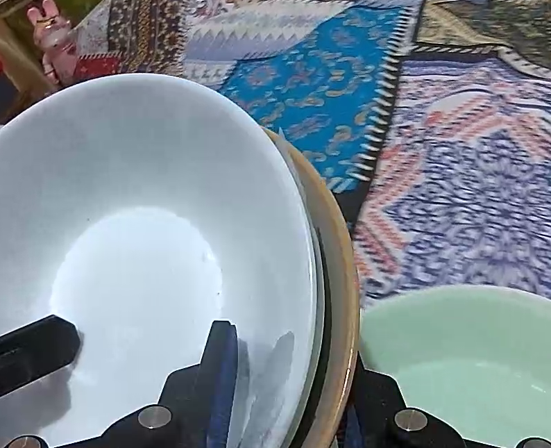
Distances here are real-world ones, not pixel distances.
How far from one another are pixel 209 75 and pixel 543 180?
45.3 cm

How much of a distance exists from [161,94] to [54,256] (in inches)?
3.12

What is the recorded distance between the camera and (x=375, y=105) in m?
0.33

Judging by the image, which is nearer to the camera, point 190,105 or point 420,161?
point 190,105

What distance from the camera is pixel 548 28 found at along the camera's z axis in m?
0.36

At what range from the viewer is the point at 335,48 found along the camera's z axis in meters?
0.39

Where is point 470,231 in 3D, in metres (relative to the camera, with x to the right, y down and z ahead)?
(0.107, 0.004, 0.218)

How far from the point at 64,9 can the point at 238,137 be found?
5.007 feet

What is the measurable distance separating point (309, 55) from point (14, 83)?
909 millimetres

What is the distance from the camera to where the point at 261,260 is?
0.384 feet

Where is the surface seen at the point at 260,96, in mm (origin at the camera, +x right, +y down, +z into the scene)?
(-14, -116, 378)

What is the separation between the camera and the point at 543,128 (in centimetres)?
25.5

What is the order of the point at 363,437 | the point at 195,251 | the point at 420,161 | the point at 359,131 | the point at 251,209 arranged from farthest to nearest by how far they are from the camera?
the point at 359,131 → the point at 420,161 → the point at 195,251 → the point at 251,209 → the point at 363,437

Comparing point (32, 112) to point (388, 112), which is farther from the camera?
point (388, 112)

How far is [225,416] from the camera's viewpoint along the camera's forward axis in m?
0.09

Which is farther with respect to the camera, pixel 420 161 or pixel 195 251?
pixel 420 161

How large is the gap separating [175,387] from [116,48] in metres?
0.93

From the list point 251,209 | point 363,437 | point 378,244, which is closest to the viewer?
point 363,437

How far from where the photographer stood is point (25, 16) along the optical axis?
1.26m

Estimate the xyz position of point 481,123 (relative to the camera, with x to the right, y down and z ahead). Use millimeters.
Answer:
(140, -69, 263)

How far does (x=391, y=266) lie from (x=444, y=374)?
0.229ft

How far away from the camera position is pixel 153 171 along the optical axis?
0.14 metres

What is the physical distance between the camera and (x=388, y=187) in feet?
0.88
